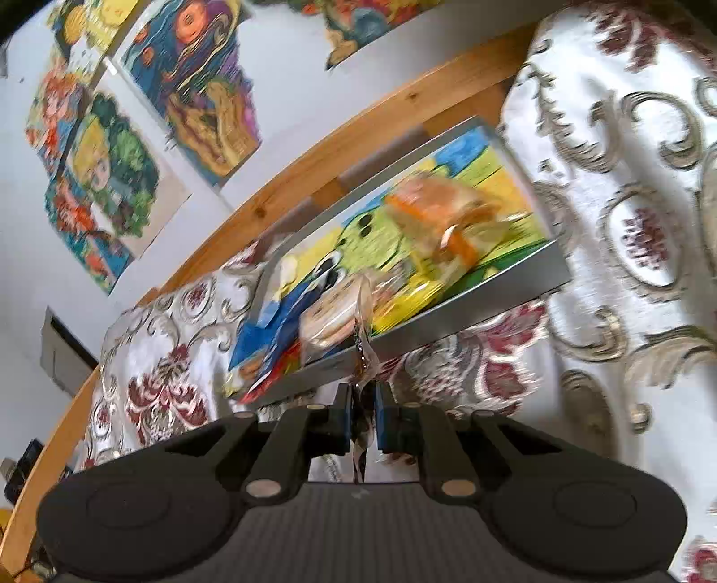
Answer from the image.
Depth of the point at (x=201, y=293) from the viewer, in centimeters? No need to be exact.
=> 44 cm
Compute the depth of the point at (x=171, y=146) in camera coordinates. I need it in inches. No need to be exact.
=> 19 in
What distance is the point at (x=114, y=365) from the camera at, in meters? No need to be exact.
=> 0.41 m
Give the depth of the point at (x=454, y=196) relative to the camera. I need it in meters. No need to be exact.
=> 0.22 m
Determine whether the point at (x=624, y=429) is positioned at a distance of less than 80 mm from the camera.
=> no
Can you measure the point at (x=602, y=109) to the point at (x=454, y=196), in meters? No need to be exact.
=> 0.14 m
